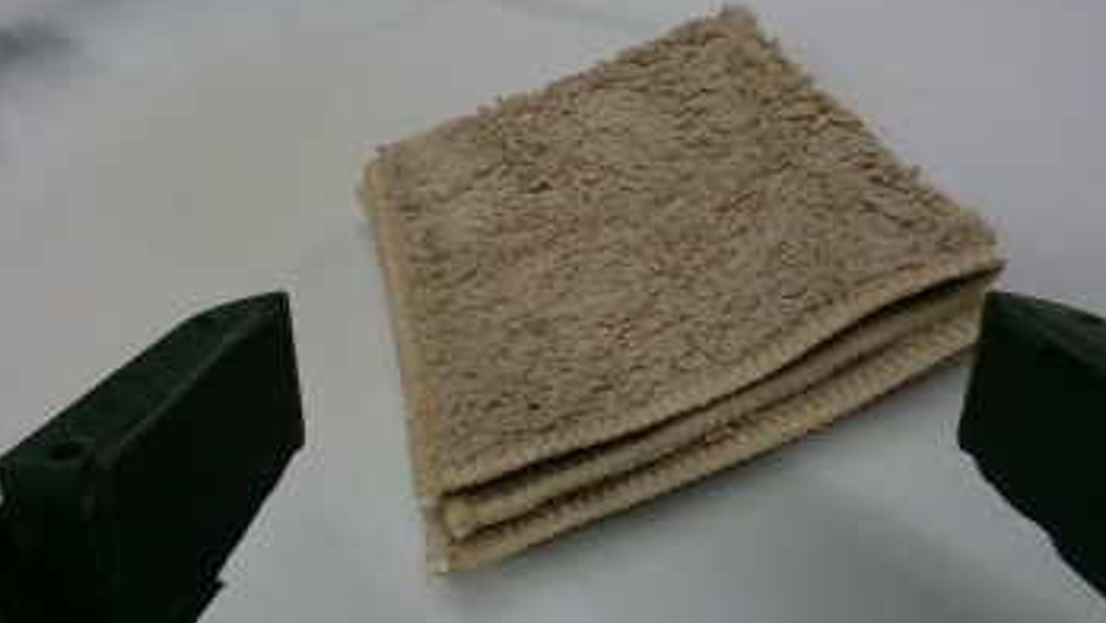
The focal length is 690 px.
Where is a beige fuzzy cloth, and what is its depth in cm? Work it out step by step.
Position in the image: (681, 271)
Opposite edges: (402, 370), (899, 166)
Size in pixels = sqrt((899 - 402)^2 + (370 - 166)^2) = 537 px
True size ≈ 12.1 cm
Distance from the camera = focal length * true size / size in pixels = 690 * 12.1 / 537 = 15.5 cm
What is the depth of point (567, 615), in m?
0.130
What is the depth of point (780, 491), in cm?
13.5
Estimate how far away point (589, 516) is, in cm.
13.4
